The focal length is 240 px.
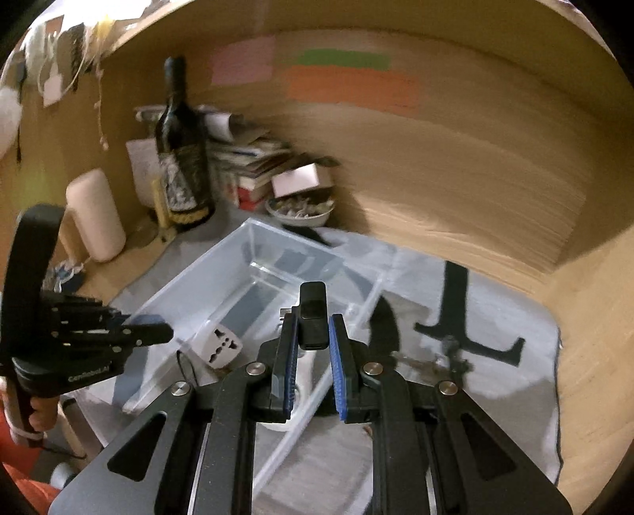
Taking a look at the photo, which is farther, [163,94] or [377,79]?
[163,94]

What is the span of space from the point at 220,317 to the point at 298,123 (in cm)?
32.4

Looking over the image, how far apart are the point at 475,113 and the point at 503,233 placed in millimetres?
192

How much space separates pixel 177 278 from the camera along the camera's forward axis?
0.657ft

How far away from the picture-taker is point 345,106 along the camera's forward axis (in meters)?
0.32

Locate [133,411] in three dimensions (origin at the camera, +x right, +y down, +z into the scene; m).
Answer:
(-0.171, 0.145, 0.158)

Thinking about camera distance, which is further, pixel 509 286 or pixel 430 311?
pixel 509 286

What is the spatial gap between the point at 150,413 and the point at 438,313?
1.007 feet

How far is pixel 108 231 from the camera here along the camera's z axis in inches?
12.09

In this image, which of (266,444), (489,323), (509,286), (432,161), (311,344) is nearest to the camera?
(311,344)

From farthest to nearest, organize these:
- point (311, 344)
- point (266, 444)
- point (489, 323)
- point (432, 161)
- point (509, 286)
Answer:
1. point (509, 286)
2. point (432, 161)
3. point (489, 323)
4. point (266, 444)
5. point (311, 344)

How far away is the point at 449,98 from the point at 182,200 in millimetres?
400

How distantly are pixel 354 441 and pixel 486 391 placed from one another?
159 mm

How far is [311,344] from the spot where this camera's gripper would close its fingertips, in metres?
0.02

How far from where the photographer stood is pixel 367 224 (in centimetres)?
41.6

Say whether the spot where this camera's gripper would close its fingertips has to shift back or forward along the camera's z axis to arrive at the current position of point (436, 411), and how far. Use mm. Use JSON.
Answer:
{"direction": "back", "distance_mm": 72}

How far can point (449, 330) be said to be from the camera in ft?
0.84

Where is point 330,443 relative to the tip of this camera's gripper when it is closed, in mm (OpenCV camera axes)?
(16, 116, 36)

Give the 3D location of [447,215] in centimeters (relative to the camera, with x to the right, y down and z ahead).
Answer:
(21.9, -7.5, 34.0)

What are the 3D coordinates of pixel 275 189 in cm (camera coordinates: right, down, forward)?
(-5.4, -11.4, 36.3)

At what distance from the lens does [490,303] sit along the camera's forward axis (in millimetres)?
276

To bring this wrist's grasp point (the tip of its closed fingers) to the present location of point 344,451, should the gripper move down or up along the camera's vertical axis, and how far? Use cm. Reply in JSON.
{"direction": "down", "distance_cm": 12.2}

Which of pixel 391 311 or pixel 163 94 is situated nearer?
pixel 391 311

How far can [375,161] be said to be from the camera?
0.35 meters

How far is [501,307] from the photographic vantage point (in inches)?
10.49

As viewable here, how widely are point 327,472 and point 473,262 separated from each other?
15.00 inches

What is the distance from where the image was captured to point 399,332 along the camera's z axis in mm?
255
